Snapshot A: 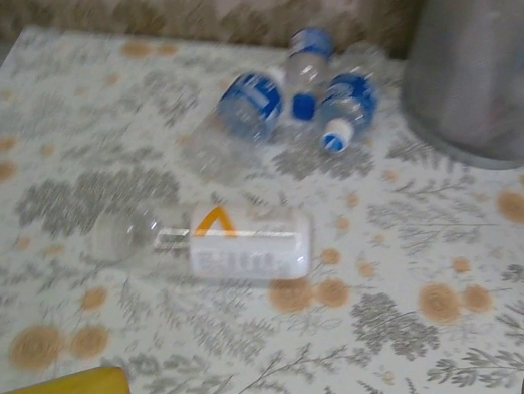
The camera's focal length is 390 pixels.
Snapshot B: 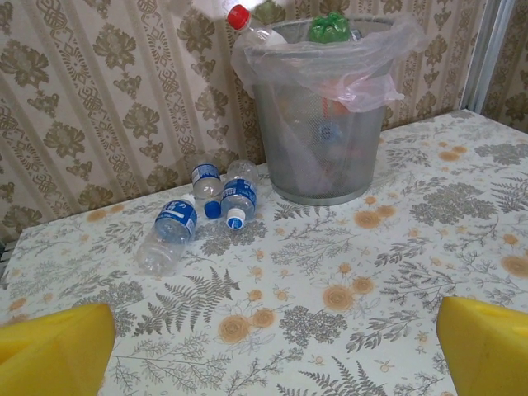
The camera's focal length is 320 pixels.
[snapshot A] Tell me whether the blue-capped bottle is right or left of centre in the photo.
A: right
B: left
A: right
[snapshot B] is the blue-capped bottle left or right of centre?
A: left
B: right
A: left
